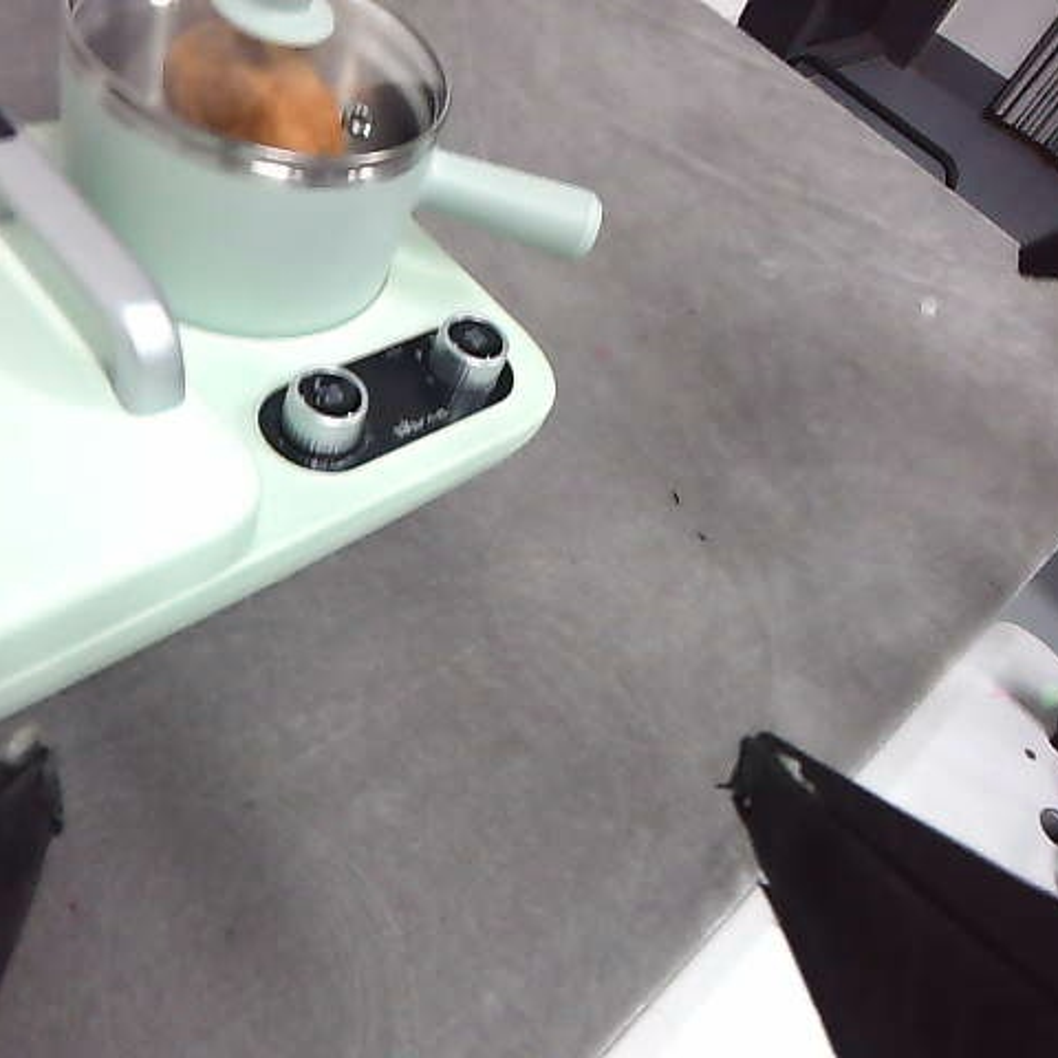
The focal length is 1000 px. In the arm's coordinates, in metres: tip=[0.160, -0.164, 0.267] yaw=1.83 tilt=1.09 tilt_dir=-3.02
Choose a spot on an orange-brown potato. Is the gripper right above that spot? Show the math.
Orange-brown potato: at (245, 89)
Spot straight below the gripper: below the image
Gap right in the image ≈ -0.042 m
Gap up in the image ≈ 0.326 m
Image right, in the arm's axes = (cos(yaw), sin(yaw)) = (cos(1.83), sin(1.83)) = (-0.256, 0.967)
Image up, in the arm's axes = (-sin(yaw), cos(yaw)) = (-0.967, -0.256)
Move = gap right × image right + gap up × image up = -0.042 × (-0.256, 0.967) + 0.326 × (-0.967, -0.256) = (-0.304, -0.124) m
Goal = tip + move = (0.160, -0.164) + (-0.304, -0.124) = (-0.144, -0.288) m
Distance to move = √((-0.304)² + (-0.124)²) = 0.328 m
Lined up (within 0.02 m)? 0.328 ≥ 0.02, so no
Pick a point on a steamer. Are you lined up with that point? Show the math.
Steamer: at (241, 221)
Spot straight below the gripper: below the image
Gap right in the image ≈ -0.036 m
Gap up in the image ≈ 0.278 m
Image right, in the arm's axes = (cos(yaw), sin(yaw)) = (cos(1.83), sin(1.83)) = (-0.256, 0.967)
Image up, in the arm's axes = (-sin(yaw), cos(yaw)) = (-0.967, -0.256)
Move = gap right × image right + gap up × image up = -0.036 × (-0.256, 0.967) + 0.278 × (-0.967, -0.256) = (-0.260, -0.106) m
Goal = tip + move = (0.160, -0.164) + (-0.260, -0.106) = (-0.100, -0.270) m
Distance to move = √((-0.260)² + (-0.106)²) = 0.281 m
Lined up (within 0.02 m)? 0.281 ≥ 0.02, so no
